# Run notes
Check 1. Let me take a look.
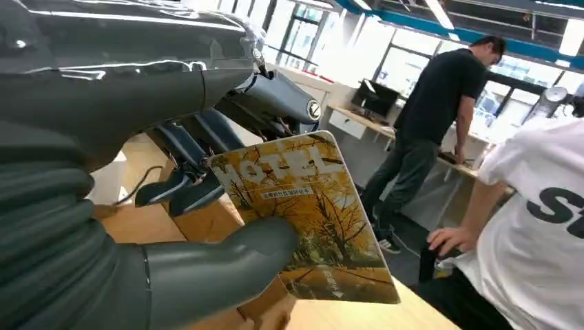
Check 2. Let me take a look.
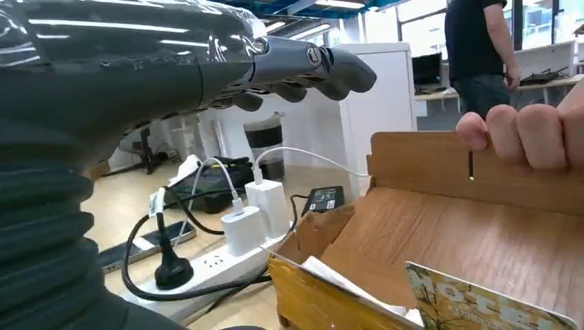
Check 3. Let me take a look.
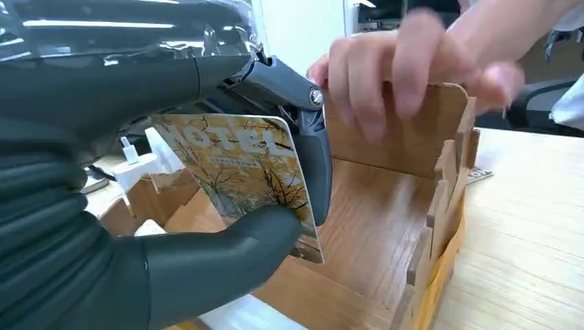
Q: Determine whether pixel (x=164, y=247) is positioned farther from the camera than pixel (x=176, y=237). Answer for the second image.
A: no
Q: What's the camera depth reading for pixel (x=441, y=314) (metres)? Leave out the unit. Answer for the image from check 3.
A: 0.196
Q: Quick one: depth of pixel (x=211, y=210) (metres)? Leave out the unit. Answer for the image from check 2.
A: 0.569
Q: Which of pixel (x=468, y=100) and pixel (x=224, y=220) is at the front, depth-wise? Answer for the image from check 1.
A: pixel (x=224, y=220)
